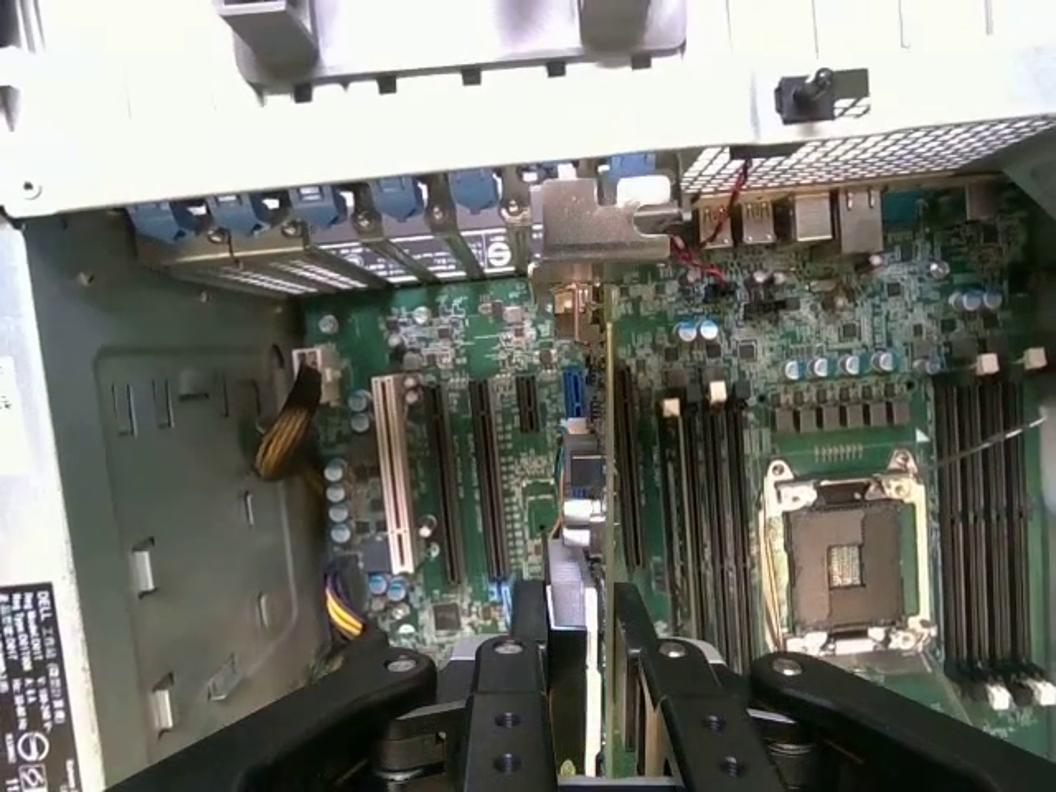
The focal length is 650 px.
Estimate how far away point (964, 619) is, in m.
0.293
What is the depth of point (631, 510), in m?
0.286
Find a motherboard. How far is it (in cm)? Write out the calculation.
Location: (804, 419)
Edges: (325, 488), (1039, 470)
Size in the image = sqrt((1039 - 325)**2 + (488 - 470)**2) = 714 px
Real size ~ 31.8 cm
Distance from the camera = focal length * real size / size in the image = 650 * 31.8 / 714 = 28.9 cm
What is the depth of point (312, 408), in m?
0.230
